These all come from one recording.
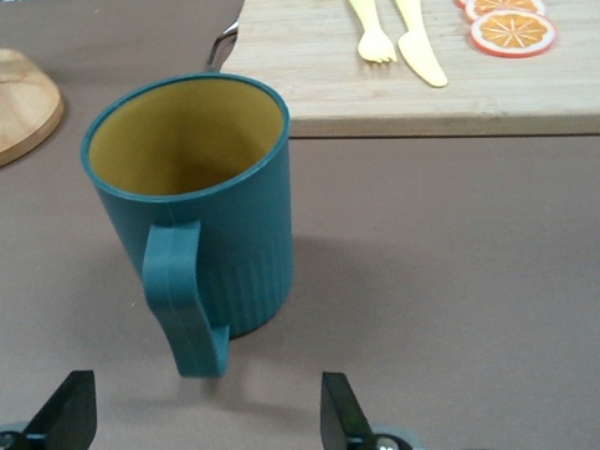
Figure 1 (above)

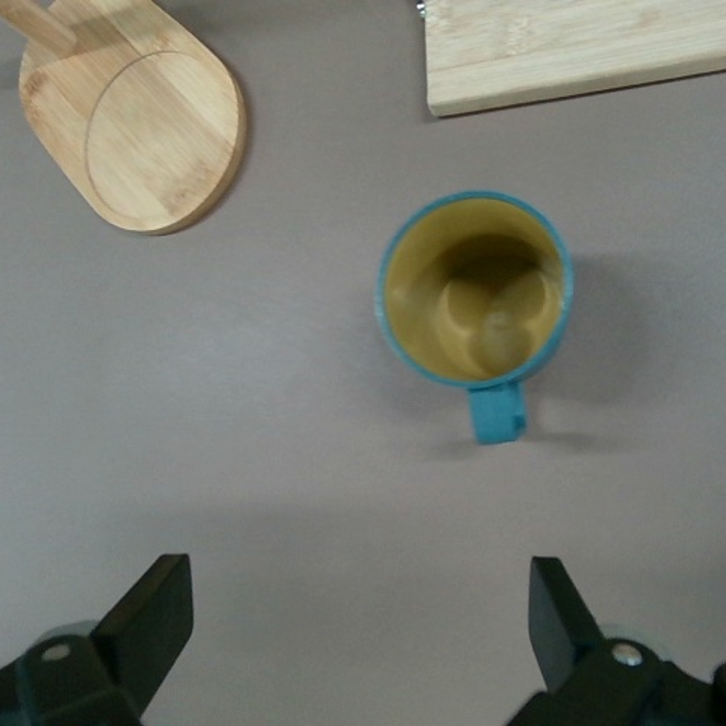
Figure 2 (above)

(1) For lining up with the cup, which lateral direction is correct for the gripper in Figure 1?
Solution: Left
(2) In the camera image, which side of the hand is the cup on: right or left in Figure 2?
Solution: Right
